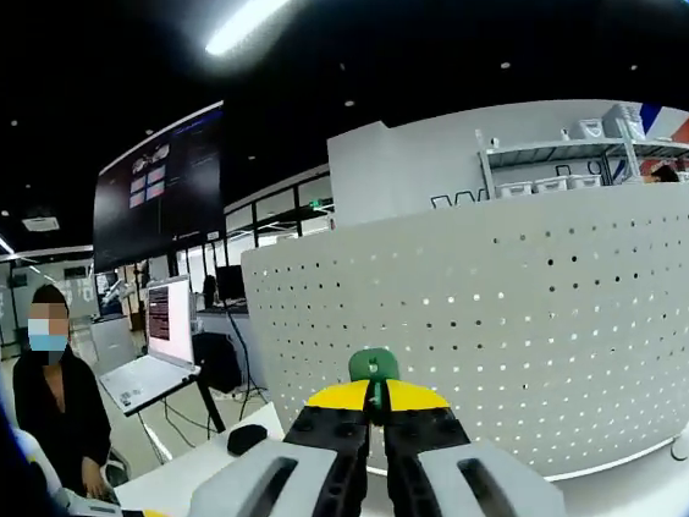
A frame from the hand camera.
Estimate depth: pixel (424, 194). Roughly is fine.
Around 256 cm.
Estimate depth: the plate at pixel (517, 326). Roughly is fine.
Around 20 cm.
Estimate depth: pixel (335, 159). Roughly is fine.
Around 295 cm.
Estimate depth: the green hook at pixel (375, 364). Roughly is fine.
Around 12 cm.
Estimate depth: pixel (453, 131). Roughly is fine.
Around 236 cm.
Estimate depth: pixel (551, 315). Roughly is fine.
Around 18 cm.
